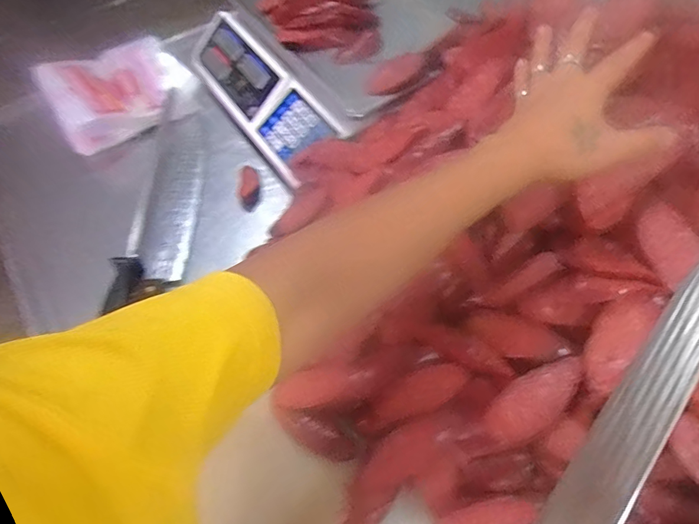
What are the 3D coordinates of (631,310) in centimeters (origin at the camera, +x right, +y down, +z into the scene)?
(22.1, 3.8, 36.6)

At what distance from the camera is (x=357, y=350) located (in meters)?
0.44

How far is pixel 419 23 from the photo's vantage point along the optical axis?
2.584ft

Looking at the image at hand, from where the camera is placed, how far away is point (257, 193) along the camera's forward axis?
23.99 inches

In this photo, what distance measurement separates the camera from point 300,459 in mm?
428

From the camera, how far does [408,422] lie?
16.24 inches

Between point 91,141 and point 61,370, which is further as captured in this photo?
point 91,141

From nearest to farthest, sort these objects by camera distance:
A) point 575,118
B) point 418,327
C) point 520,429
point 575,118, point 520,429, point 418,327

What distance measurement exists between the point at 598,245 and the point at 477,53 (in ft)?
0.77

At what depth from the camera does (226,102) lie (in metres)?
0.67

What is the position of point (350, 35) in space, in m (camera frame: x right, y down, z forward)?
(0.002, -0.313, 0.645)

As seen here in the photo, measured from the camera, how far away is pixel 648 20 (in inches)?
15.95

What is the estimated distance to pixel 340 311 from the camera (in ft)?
0.98

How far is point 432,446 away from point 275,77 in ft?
1.70

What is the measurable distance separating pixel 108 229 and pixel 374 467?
627mm

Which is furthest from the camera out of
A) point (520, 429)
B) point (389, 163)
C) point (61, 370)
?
point (389, 163)

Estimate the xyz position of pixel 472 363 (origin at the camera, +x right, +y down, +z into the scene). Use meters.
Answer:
(0.103, 0.086, 0.394)

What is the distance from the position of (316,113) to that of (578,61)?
32.4cm

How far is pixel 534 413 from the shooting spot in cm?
37.2

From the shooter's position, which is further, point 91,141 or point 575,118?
point 91,141

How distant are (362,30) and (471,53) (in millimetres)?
223

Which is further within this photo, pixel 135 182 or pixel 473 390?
pixel 135 182

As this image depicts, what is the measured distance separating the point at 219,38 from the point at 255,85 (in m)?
0.15
